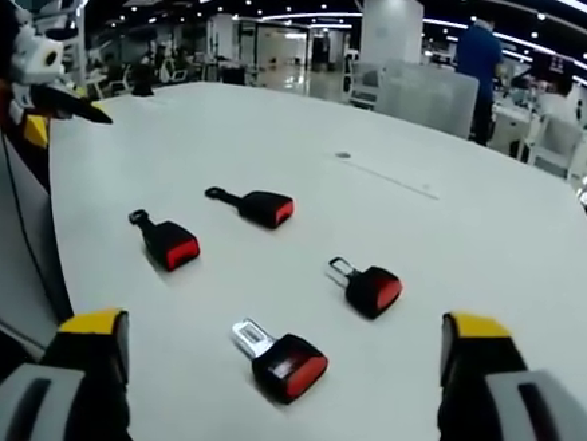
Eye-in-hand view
Which one is more distant from the lens: the spot at 227,16 or the spot at 300,306?
The spot at 227,16
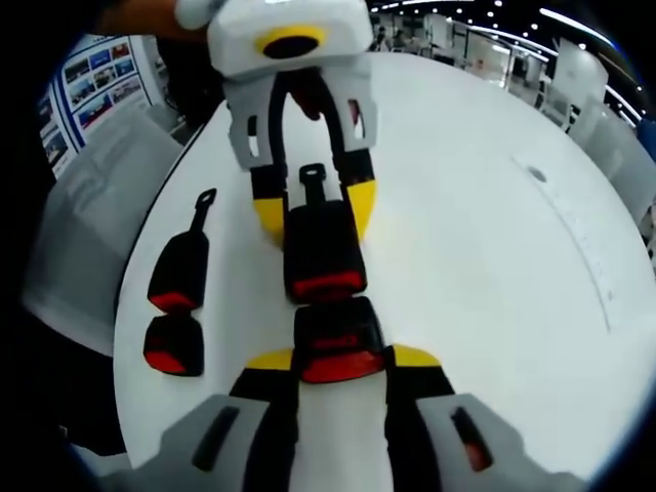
Which one is more distant from the lens: the spot at 477,205 or the spot at 178,374?
The spot at 477,205
